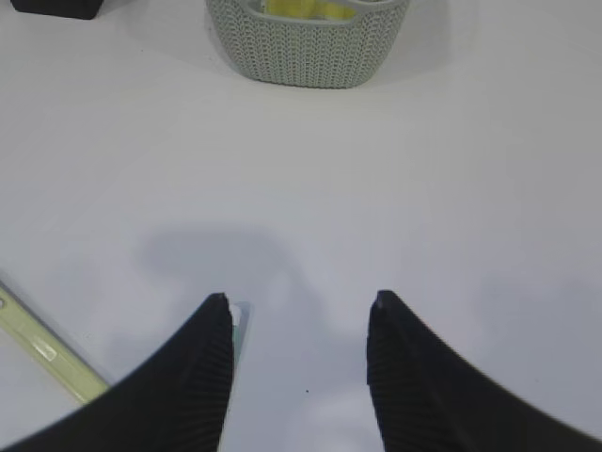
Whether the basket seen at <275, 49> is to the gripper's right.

no

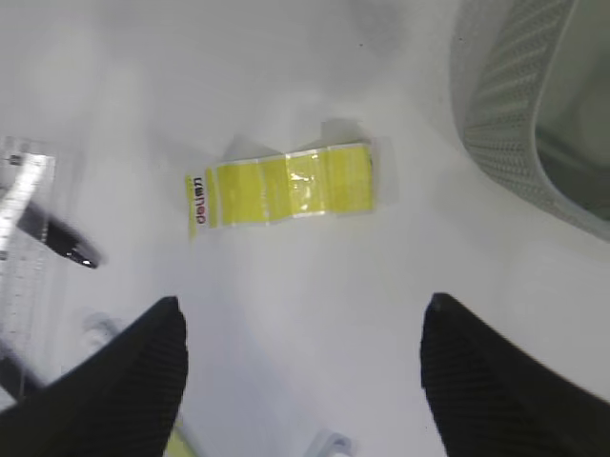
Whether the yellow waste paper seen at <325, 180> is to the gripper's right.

yes

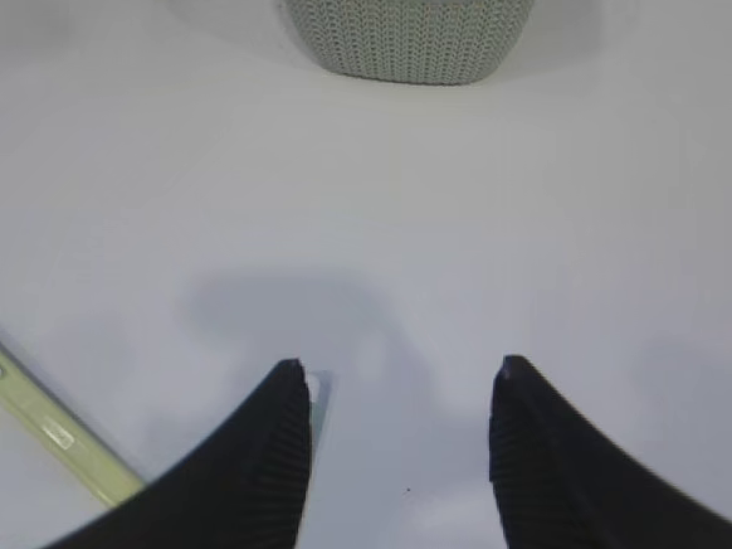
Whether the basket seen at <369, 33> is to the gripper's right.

no

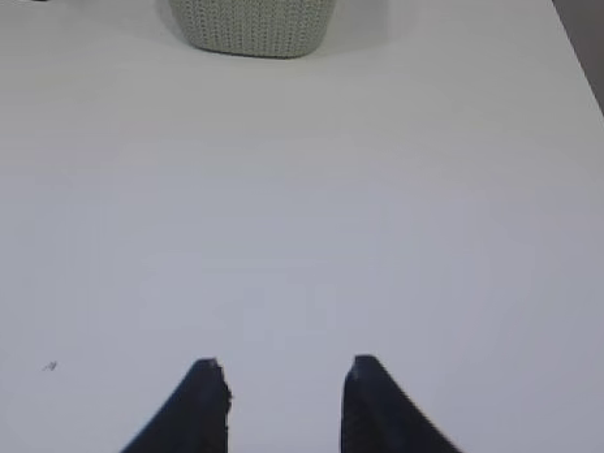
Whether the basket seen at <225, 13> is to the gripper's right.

no

